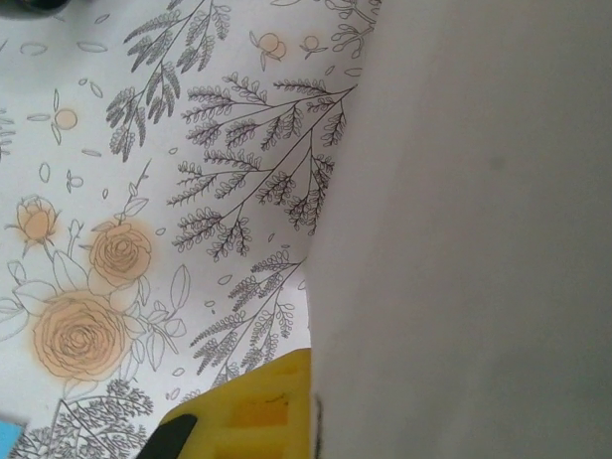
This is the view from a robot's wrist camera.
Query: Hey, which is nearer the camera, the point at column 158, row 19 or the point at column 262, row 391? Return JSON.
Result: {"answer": "point at column 262, row 391"}
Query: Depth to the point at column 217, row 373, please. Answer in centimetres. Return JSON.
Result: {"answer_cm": 18.2}
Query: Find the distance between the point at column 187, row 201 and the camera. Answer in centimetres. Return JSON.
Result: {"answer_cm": 18.1}
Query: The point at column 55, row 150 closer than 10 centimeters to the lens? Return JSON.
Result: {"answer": false}
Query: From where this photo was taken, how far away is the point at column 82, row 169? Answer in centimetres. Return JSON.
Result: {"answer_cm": 17.5}
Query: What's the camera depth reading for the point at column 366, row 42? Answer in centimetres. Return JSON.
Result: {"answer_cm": 19.0}
